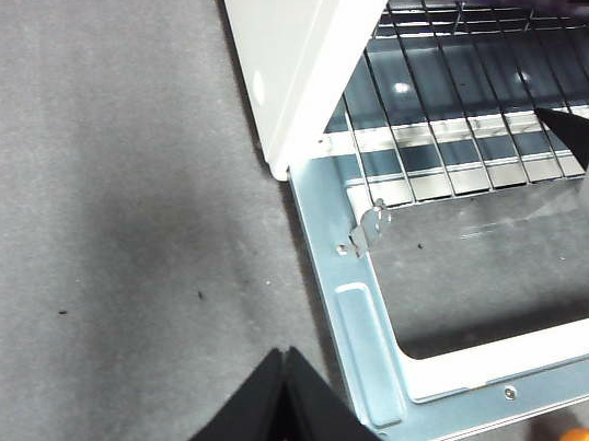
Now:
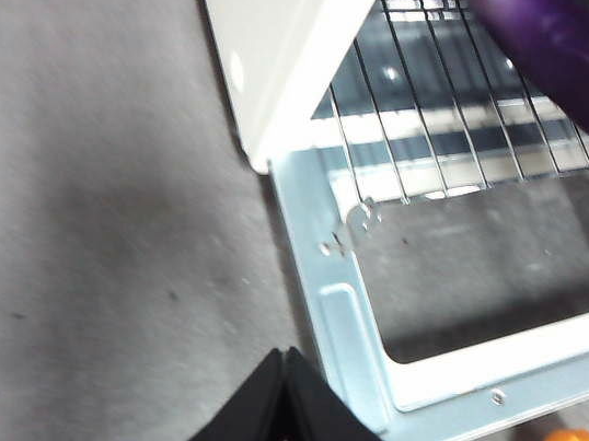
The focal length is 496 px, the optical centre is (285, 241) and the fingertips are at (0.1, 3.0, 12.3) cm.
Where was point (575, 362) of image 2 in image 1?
[587, 361]
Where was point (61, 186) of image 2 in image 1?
[101, 195]
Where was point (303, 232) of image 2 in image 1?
[321, 235]
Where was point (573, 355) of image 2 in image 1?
[585, 354]
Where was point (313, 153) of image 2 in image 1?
[329, 161]
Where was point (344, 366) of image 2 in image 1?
[360, 360]
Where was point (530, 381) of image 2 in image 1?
[542, 378]
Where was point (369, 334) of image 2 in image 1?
[383, 330]
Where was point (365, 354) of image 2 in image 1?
[379, 348]
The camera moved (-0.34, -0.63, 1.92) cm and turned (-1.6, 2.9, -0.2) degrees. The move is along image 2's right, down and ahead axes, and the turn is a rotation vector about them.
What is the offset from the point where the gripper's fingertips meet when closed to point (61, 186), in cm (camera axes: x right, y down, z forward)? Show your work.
Same point in image 1: (101, 195)
Lens distortion: small, but the parallax is too slight for a reliable depth
Estimated depth ≈ 27.5 cm
Right of the camera = (x − centre x) × depth / focal length = (61 − 285) × 27.5 / 496 = -12.4 cm
Down from the camera = (y − centre y) × depth / focal length = (186 − 241) × 27.5 / 496 = -3.0 cm
From the fingertips = (right, down, depth) − fingertips = (-12.4, -3.0, 27.5) − (0.1, 3.0, 12.3) = (-12.5, -6.0, 15.2) cm
Would closing now pinch that exact spot? no
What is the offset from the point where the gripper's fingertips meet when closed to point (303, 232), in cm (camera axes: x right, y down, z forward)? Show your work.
Same point in image 1: (321, 235)
Lens distortion: small
Without the rotation = (321, 235) rotated by (1.6, -2.9, 0.2) degrees = (296, 221)
Disparity in y = 221 − 232 = -11 px
Pixels from centre = 221 − 241 = -20 px
Depth = (focal length × move down − pixels from centre × move ahead) / disparity = (496 × (-0.63) − (-20) × 1.92) / (-11) = (-312.48 − (-38.4)) / (-11) = -274.08 / (-11) = 24.9 cm
Right of the camera = (x − centre x) × depth / focal length = (303 − 285) × 24.9 / 496 = 0.9 cm
Down from the camera = (y − centre y) × depth / focal length = (232 − 241) × 24.9 / 496 = -0.5 cm
From the fingertips = (right, down, depth) − fingertips = (0.9, -0.5, 24.9) − (0.1, 3.0, 12.3) = (0.8, -3.5, 12.6) cm
Would closing now pinch that exact spot? no
